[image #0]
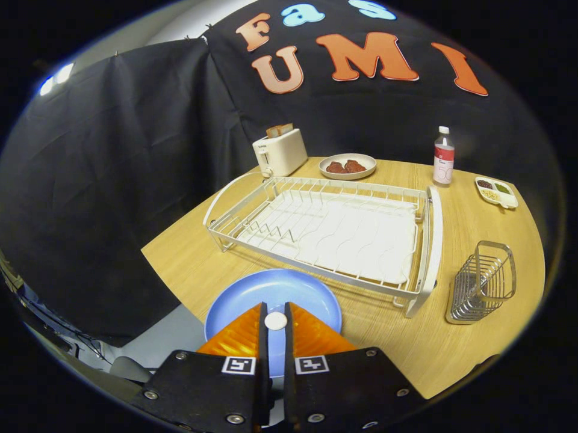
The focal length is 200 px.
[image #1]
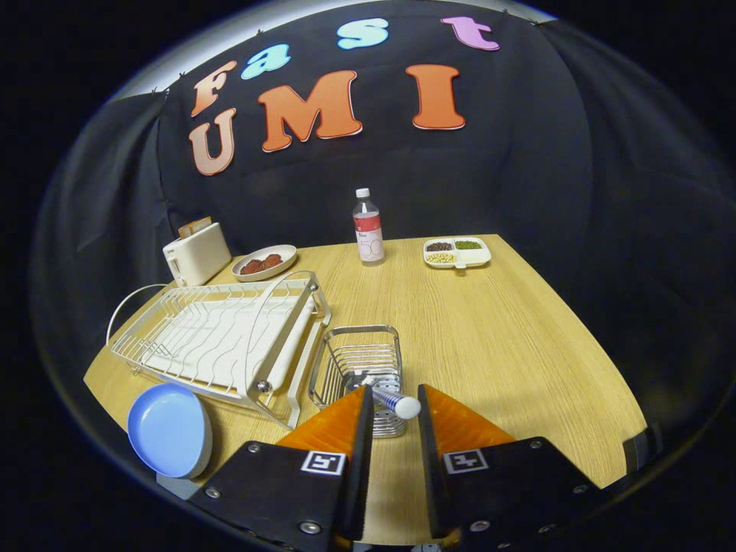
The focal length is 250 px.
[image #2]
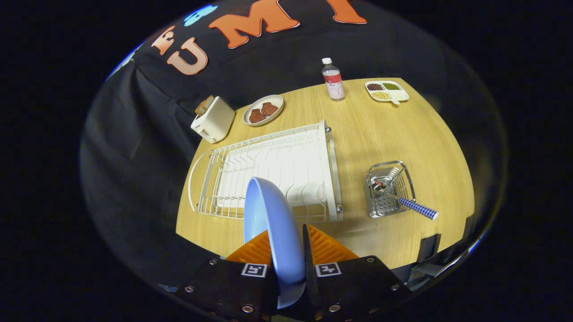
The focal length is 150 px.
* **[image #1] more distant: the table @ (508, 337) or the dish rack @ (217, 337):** the dish rack
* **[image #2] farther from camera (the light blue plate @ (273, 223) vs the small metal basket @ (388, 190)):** the small metal basket
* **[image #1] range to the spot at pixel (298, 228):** 803 mm
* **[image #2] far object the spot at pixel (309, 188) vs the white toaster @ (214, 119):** the white toaster @ (214, 119)
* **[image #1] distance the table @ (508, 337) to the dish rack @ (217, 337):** 467 mm
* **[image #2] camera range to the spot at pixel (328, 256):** 83 mm
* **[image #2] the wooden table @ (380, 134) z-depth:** 342 mm
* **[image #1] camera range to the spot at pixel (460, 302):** 388 mm
